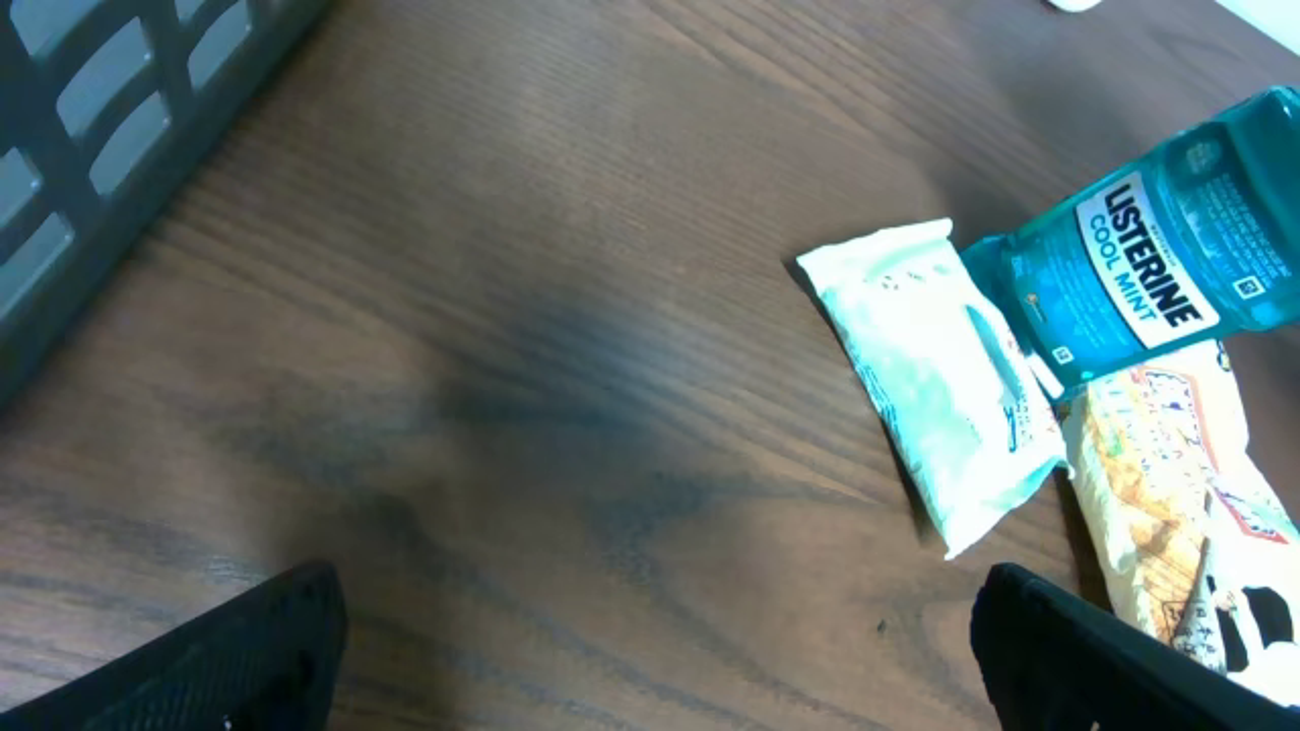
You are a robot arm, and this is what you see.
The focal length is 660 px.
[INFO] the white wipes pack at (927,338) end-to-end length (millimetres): 115
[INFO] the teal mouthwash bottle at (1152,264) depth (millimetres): 222
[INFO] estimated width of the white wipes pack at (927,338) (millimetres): 56
